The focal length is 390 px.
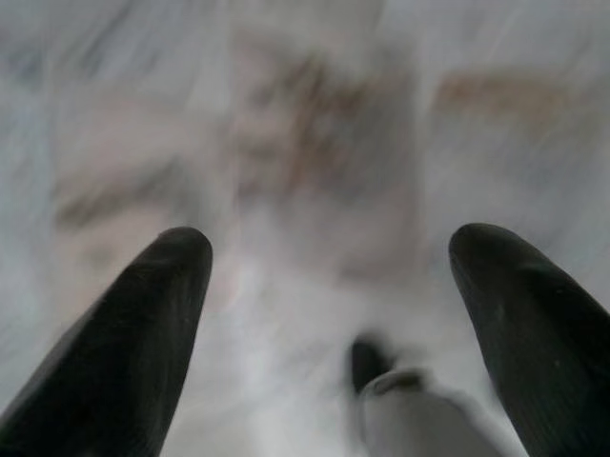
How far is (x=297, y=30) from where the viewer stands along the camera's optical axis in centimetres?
68.6

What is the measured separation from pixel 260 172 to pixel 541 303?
1.943 feet

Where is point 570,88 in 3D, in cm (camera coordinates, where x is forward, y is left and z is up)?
(77.9, -52.5, 28.5)

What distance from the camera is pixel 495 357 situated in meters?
0.082

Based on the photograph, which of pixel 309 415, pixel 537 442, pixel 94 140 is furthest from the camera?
pixel 94 140

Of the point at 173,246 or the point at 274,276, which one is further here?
the point at 274,276

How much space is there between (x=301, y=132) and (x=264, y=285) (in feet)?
0.836

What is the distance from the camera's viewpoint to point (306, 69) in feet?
2.171

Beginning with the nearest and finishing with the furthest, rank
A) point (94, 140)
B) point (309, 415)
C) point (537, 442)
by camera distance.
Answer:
point (537, 442), point (309, 415), point (94, 140)

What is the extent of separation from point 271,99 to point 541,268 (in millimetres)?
633

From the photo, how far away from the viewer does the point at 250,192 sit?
2.087ft

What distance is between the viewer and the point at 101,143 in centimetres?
75.7

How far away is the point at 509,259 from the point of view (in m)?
0.081

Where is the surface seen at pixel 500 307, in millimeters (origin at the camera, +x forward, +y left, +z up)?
(78, -38, -15)

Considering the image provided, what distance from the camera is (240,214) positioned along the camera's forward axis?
63.4 cm

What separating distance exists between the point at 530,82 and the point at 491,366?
0.848 meters

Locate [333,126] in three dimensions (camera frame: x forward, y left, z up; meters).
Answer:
(0.640, -0.040, 0.170)

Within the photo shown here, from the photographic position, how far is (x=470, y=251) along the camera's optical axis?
0.304 ft

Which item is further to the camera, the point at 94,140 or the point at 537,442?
the point at 94,140

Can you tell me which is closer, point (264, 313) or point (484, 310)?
point (484, 310)

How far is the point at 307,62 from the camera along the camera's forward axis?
66.6 centimetres

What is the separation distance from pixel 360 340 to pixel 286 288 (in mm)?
145
